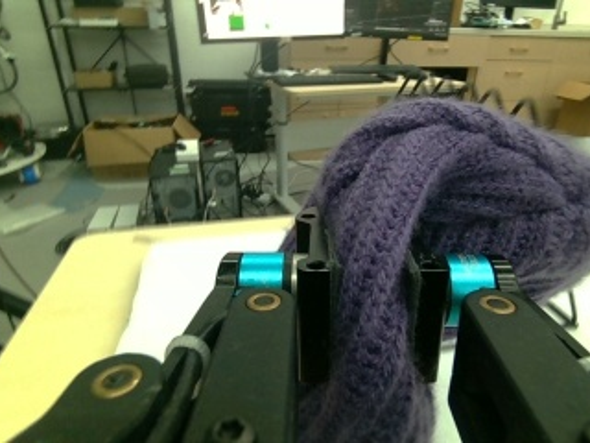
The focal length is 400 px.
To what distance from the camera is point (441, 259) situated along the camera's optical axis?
3.39 inches

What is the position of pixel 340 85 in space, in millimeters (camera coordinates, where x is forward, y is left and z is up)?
(1537, -177, 523)

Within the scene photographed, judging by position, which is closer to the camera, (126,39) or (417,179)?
(417,179)

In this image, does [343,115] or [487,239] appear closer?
[487,239]

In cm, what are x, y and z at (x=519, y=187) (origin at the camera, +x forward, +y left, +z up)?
(9.0, -5.2, 0.8)

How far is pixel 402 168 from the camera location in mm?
87

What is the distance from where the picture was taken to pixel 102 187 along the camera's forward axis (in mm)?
2380

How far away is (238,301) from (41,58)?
130.97 inches

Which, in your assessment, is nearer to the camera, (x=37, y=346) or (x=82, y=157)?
(x=37, y=346)

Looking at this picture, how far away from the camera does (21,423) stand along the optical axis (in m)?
0.27

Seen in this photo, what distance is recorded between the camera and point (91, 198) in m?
2.23

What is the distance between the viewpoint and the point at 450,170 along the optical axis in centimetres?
8.9

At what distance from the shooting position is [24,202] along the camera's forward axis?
86.38 inches

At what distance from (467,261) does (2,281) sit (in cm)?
187.4

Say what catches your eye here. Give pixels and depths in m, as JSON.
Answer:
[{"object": "knit", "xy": [441, 185], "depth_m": 0.090}]

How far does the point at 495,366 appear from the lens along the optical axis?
0.06 m

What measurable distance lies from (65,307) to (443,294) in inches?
15.25

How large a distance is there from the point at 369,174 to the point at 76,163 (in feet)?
10.11
